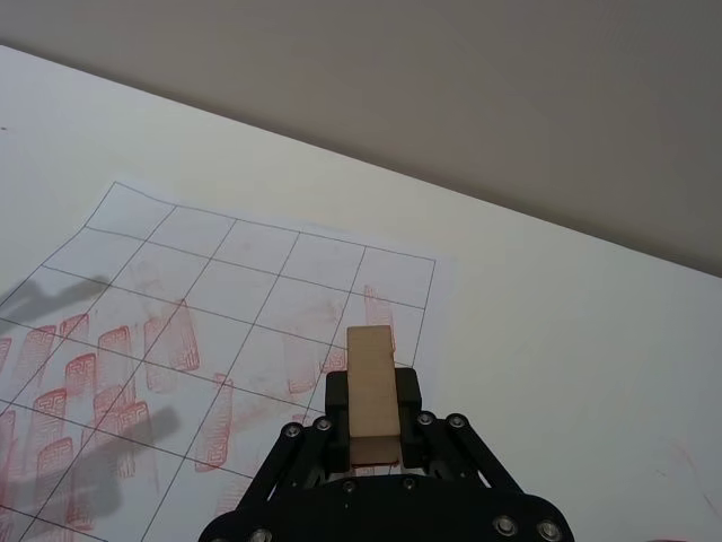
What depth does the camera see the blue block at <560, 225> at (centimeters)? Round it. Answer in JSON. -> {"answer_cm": null}
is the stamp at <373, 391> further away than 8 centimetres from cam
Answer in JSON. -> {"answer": true}
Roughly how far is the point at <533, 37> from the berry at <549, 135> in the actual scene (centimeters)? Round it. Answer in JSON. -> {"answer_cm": null}
